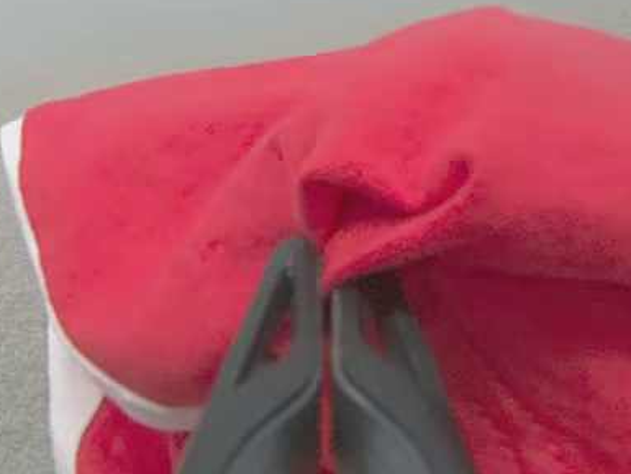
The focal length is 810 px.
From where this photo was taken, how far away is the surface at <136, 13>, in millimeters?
roughly 800 millimeters

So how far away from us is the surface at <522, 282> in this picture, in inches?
roughly 3.9 inches

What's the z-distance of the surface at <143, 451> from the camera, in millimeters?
roughly 171 millimeters

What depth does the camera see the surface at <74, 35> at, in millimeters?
roughly 842 millimeters

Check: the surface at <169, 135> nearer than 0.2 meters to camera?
yes

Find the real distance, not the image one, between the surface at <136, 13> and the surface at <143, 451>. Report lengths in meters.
roughly 0.700 meters

